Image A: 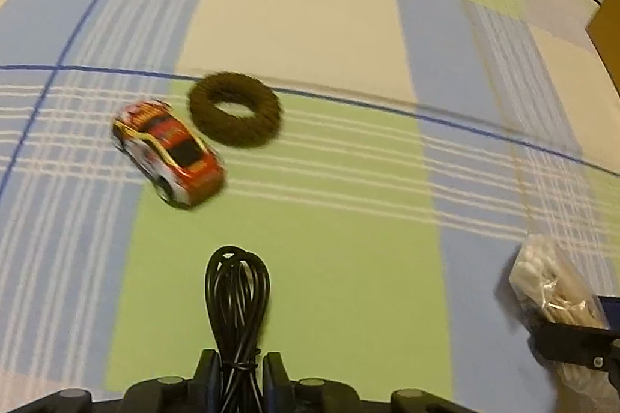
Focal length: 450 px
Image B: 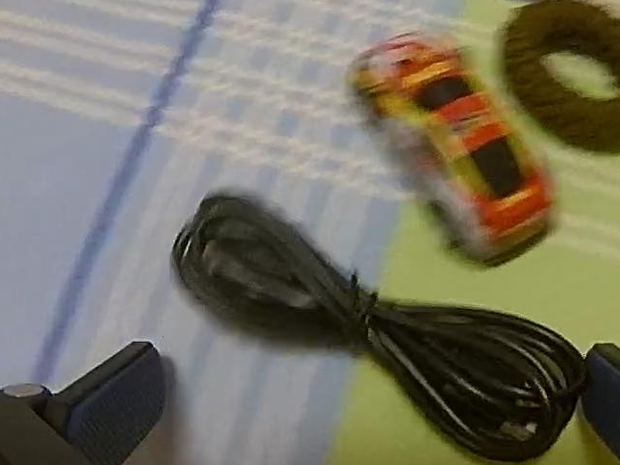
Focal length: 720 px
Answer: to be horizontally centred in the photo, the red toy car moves left.
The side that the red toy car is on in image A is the left.
